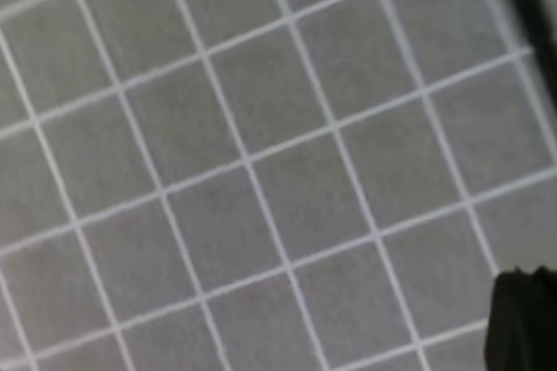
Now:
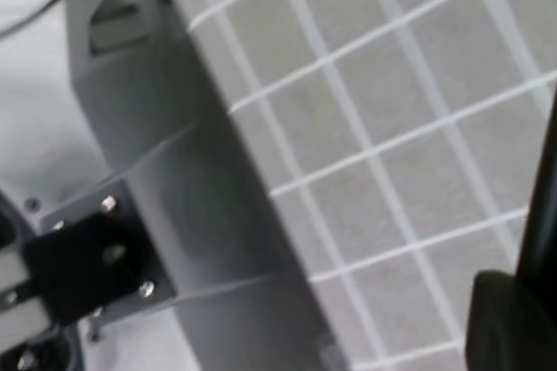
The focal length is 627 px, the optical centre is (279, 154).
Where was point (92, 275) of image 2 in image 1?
out of view
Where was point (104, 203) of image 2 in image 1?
out of view
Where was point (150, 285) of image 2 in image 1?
out of view
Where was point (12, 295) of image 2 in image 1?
out of view
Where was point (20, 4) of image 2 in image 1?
out of view
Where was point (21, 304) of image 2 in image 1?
out of view
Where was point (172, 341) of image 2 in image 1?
out of view
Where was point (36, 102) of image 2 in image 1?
out of view
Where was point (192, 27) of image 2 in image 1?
out of view
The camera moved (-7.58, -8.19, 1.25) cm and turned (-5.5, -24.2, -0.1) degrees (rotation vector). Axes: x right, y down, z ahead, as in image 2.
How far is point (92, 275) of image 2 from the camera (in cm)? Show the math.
In image 1: out of view, so can't triangulate
Estimated depth ≈ 26.8 cm
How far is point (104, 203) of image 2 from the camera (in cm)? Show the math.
In image 1: out of view, so can't triangulate
Estimated depth ≈ 28.3 cm
